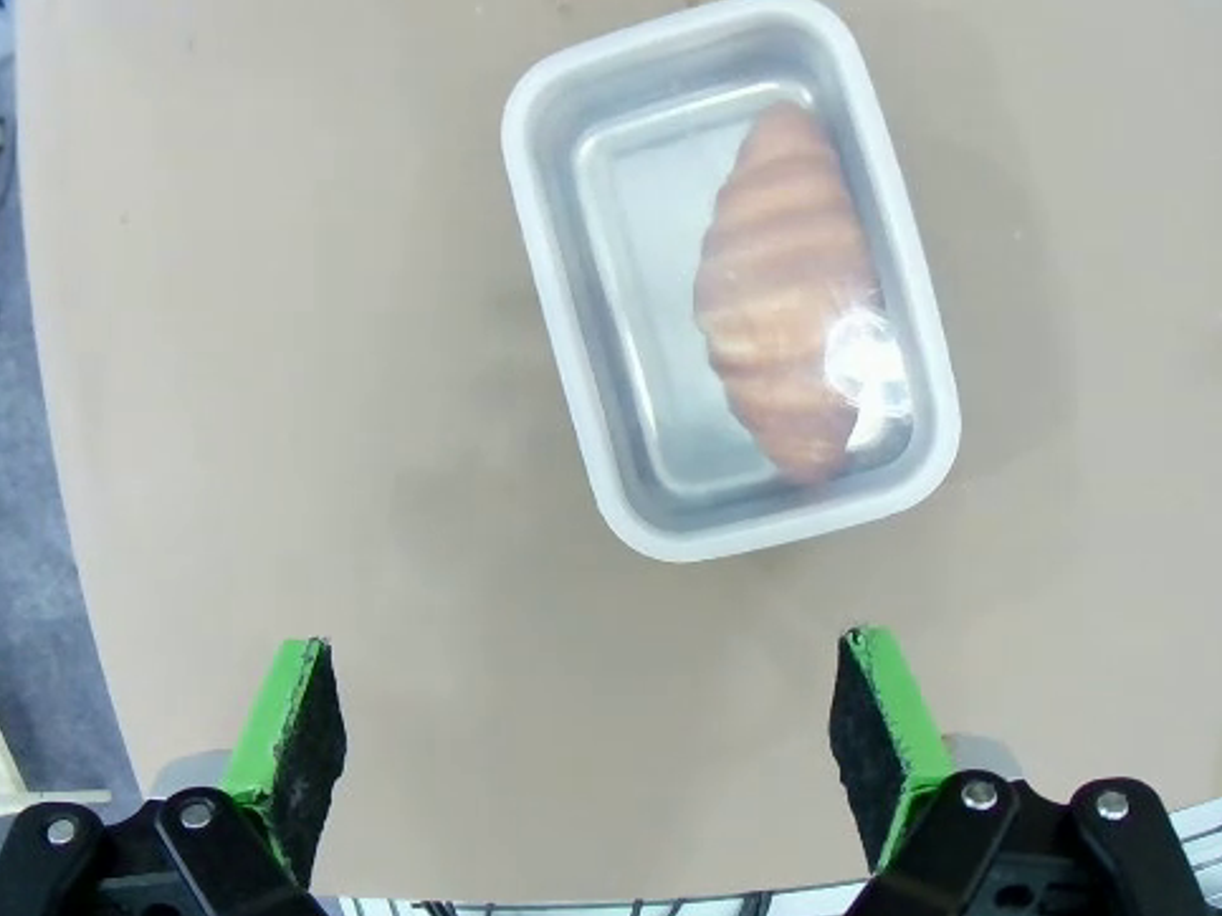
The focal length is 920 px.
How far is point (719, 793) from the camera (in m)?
0.391
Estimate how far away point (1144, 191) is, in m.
0.327
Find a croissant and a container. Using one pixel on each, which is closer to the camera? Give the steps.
Croissant: pixel (785, 266), depth: about 32.3 cm
Container: pixel (626, 127), depth: about 37.0 cm
Comparison: 32.3 < 37.0
Closer to the camera: croissant
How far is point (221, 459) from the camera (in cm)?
43.4
